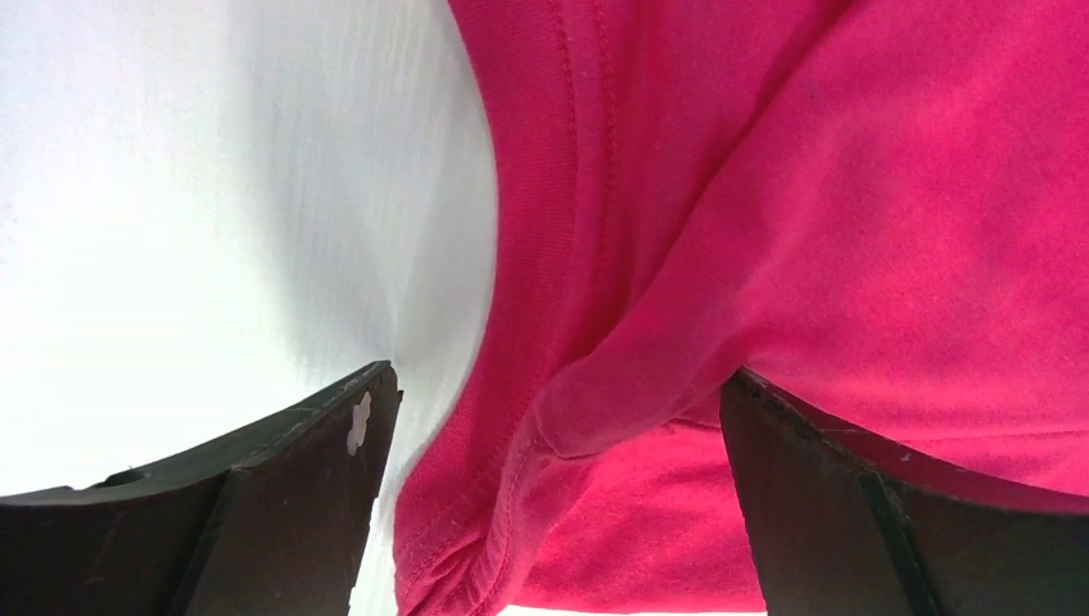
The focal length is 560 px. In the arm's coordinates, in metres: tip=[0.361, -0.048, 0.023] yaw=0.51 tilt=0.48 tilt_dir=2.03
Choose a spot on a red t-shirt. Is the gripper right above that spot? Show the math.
Red t-shirt: pixel (791, 166)
Going straight down, the gripper lands at: (553, 379)
Offset right in the image: about 0.052 m
Offset up in the image: about 0.057 m
Image right, in the arm's axes = (cos(yaw), sin(yaw)) = (cos(0.51), sin(0.51)) = (0.873, 0.488)
Image up, in the arm's axes = (-sin(yaw), cos(yaw)) = (-0.488, 0.873)
Move = offset right * image right + offset up * image up = 0.052 * (0.873, 0.488) + 0.057 * (-0.488, 0.873) = (0.018, 0.075) m
New position = tip + move = (0.361, -0.048) + (0.018, 0.075) = (0.379, 0.027) m
Distance to move = sqrt(0.018^2 + 0.075^2) = 0.077 m
Lined up (within 0.02 m)? 0.077 >= 0.02, so no
